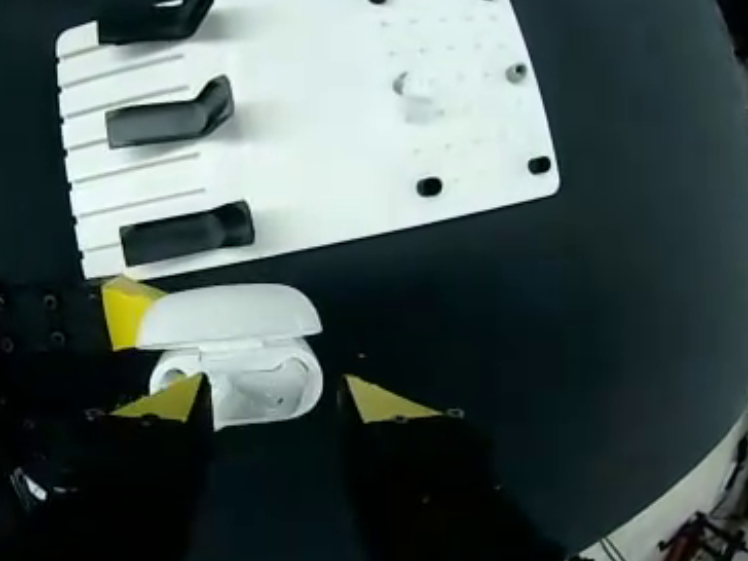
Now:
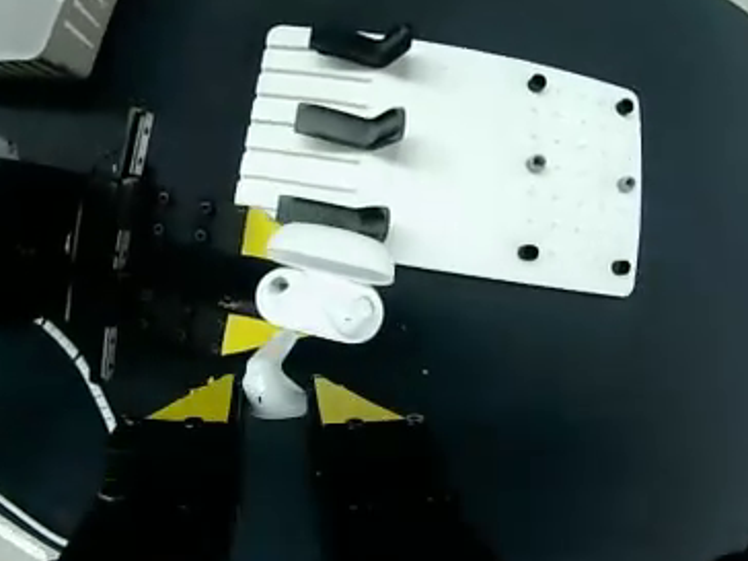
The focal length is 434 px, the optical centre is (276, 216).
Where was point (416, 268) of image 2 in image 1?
[303, 250]
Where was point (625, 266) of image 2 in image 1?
[543, 162]
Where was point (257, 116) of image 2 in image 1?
[70, 143]
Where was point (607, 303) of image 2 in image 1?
[535, 207]
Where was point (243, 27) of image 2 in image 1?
[33, 47]
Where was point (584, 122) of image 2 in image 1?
[445, 19]
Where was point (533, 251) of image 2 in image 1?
[434, 184]
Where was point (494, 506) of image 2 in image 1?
[490, 451]
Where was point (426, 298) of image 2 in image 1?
[328, 278]
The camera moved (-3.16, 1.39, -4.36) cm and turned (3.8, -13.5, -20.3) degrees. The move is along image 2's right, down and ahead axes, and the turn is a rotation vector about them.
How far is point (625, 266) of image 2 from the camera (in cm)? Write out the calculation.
In image 1: (543, 162)
Lens distortion: too large to triangulate
Depth ≈ 22.9 cm
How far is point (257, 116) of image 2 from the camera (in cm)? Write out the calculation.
In image 1: (70, 143)
Lens distortion: too large to triangulate
Depth ≈ 29.9 cm
